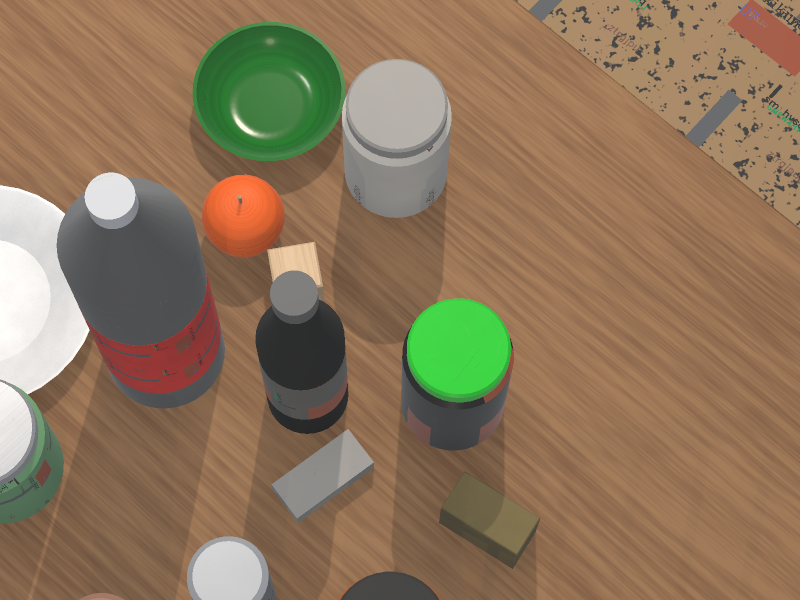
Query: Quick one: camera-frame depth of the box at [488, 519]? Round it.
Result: roughly 1.4 metres
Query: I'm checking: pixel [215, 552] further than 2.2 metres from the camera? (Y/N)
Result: N
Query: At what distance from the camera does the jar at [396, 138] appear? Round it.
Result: roughly 1.4 metres
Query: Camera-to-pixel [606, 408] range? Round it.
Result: roughly 1.4 metres
